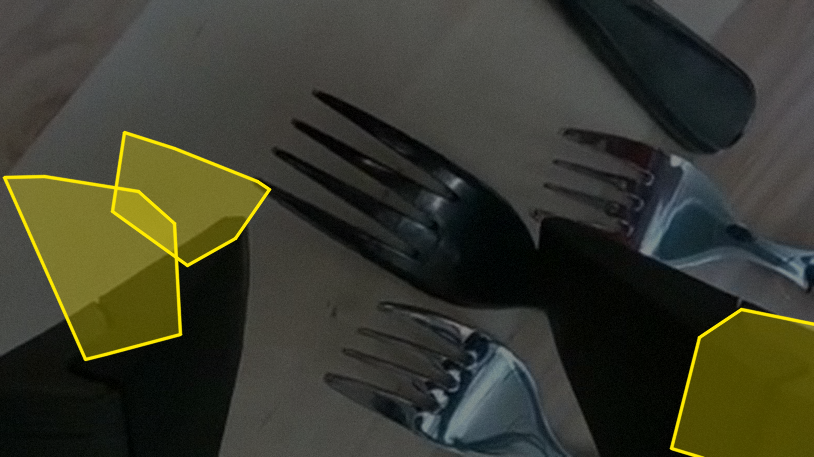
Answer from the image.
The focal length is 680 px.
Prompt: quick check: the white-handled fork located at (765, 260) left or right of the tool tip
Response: right

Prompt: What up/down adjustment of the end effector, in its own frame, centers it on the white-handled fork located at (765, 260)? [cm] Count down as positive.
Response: +1.8

